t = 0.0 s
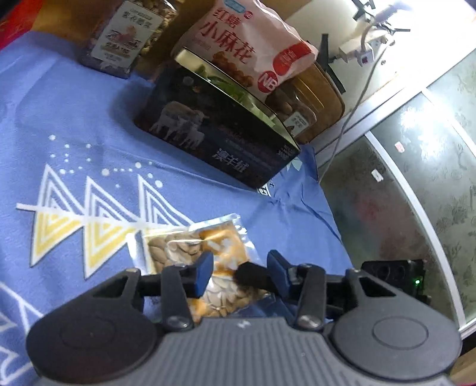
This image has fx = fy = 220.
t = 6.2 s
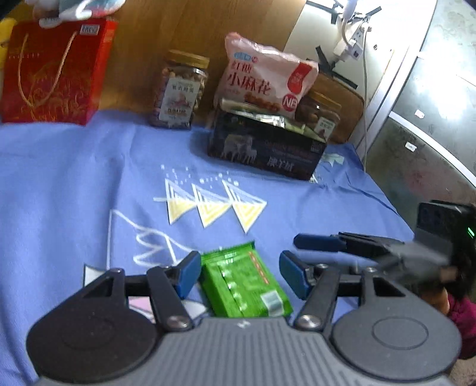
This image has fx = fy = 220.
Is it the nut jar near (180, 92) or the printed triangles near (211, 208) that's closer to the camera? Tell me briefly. The printed triangles, by the look of it.
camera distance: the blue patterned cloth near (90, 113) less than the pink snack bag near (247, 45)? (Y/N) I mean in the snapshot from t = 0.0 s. Y
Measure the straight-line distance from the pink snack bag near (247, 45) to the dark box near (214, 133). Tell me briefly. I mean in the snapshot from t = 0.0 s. About 0.179 meters.
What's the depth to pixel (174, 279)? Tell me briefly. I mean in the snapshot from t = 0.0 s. I'd say 0.084 meters.
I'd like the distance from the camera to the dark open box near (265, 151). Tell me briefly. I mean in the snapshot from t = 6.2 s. Its depth is about 0.363 meters.
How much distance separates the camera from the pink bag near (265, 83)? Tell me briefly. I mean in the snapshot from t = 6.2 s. Approximately 0.421 meters.
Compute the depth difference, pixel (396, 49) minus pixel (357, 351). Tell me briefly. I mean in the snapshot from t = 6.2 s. Depth difference is 0.454 meters.
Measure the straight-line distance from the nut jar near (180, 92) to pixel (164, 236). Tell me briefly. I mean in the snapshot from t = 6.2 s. Somewhere around 0.291 meters.
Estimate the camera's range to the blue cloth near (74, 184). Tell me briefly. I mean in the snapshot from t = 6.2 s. Roughly 0.187 meters.
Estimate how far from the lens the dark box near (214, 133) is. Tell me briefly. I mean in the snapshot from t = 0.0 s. Roughly 0.237 meters from the viewpoint.
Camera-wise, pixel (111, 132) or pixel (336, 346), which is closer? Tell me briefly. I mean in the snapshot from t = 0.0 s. Looks like pixel (336, 346).
